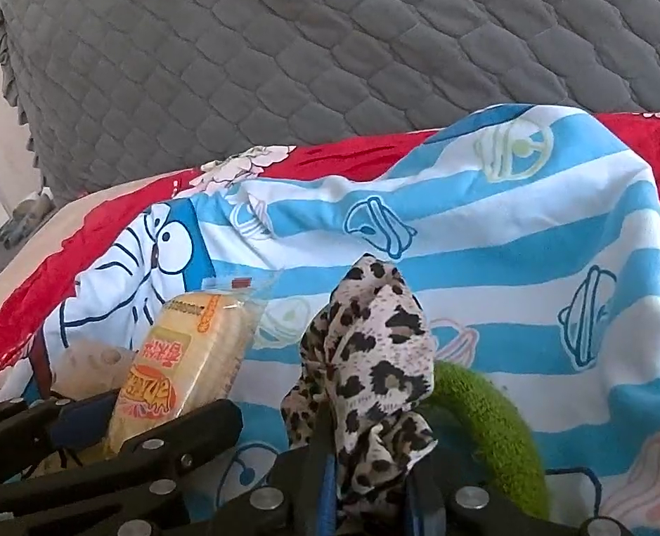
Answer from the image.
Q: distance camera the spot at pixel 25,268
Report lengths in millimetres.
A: 459 millimetres
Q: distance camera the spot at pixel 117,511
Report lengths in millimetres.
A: 78 millimetres
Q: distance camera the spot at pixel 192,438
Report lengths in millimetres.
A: 128 millimetres
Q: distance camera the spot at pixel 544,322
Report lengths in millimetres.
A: 153 millimetres
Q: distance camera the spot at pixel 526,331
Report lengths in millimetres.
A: 154 millimetres
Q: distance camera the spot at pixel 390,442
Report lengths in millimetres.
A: 84 millimetres
